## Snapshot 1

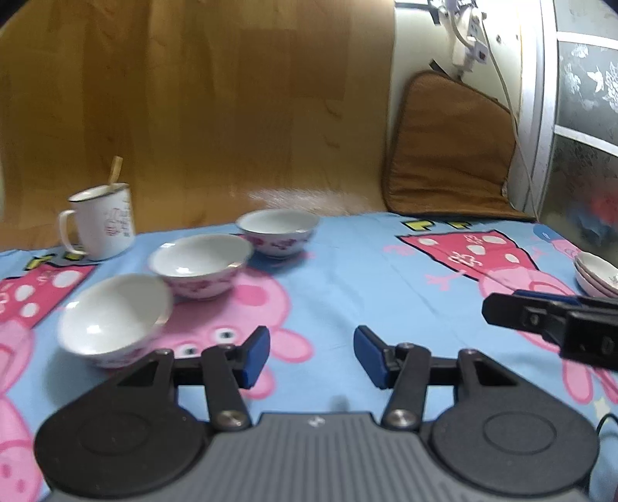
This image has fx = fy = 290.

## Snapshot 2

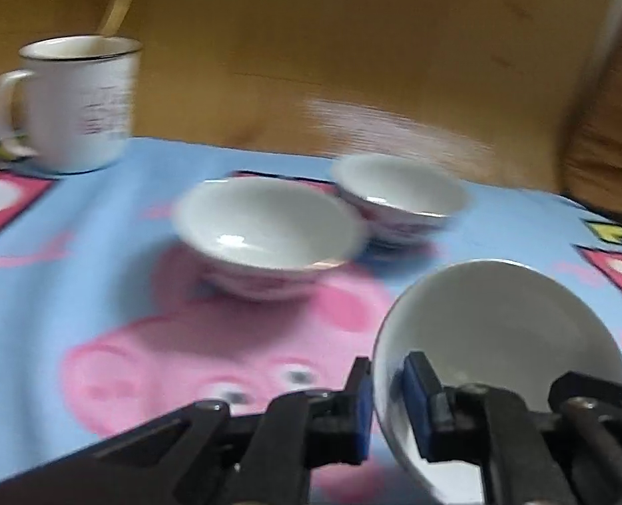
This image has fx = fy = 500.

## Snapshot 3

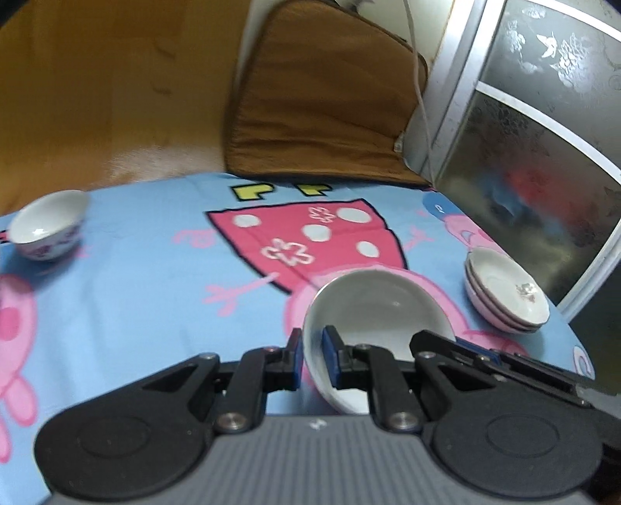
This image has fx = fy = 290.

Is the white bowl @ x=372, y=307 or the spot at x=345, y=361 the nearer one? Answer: spot at x=345, y=361
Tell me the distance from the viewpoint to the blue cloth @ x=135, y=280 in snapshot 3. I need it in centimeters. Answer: 19.2
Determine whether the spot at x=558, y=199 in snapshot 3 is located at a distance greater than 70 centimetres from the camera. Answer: No
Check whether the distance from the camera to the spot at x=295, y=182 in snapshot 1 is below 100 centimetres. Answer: Yes
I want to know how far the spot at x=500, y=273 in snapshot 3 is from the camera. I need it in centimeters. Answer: 29.5
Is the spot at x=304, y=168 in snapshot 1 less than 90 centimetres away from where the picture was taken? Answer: Yes
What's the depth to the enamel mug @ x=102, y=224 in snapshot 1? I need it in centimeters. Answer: 28.3
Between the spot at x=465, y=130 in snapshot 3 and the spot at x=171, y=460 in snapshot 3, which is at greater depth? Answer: spot at x=465, y=130 in snapshot 3
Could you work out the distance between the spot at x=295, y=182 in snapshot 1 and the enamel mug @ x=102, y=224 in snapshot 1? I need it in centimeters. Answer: 31.6
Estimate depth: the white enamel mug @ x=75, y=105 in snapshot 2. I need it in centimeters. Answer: 30.3
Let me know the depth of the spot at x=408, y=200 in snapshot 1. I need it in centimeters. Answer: 51.7
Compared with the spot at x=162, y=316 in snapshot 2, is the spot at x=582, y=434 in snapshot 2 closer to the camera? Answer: Yes
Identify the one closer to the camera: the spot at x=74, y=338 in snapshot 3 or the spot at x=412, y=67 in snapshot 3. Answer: spot at x=74, y=338 in snapshot 3
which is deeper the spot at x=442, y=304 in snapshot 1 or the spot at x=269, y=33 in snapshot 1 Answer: spot at x=269, y=33 in snapshot 1
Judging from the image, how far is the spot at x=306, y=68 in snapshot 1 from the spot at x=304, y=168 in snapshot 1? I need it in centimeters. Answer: 17.4
